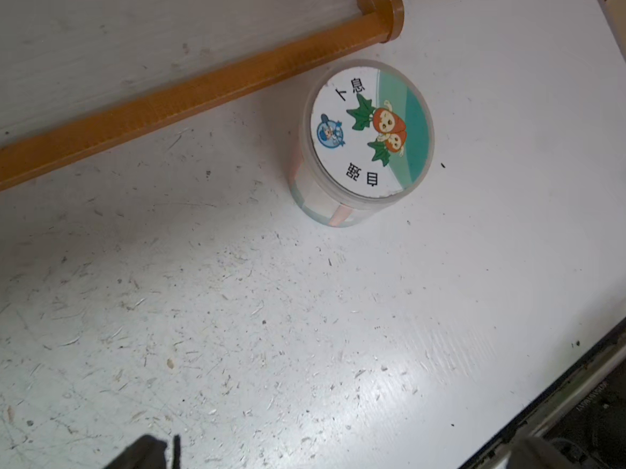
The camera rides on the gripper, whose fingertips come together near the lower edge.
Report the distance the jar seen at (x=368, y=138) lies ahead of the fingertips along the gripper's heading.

15.4 cm

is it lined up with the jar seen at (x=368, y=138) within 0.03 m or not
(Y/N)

N

